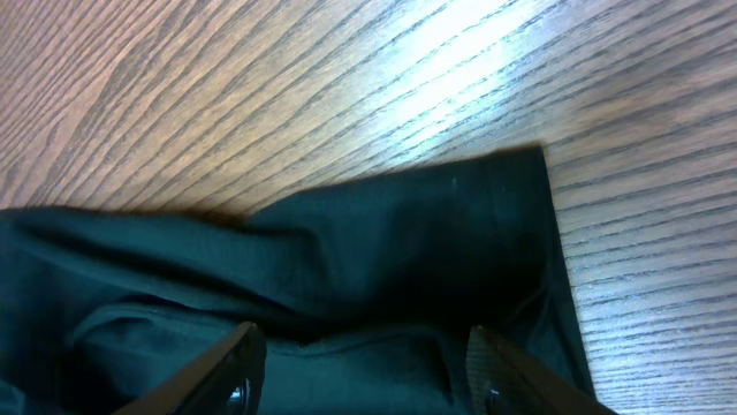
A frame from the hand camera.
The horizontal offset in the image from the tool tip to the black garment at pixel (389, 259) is 0.011 m right.
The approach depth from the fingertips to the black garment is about 0.076 m.
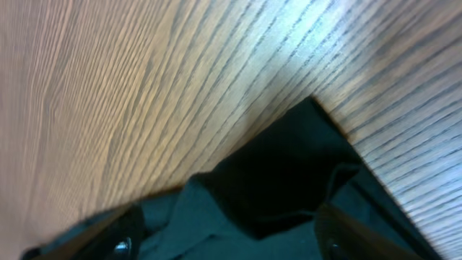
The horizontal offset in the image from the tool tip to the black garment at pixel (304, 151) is 0.050 m right.
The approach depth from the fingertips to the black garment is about 0.066 m.
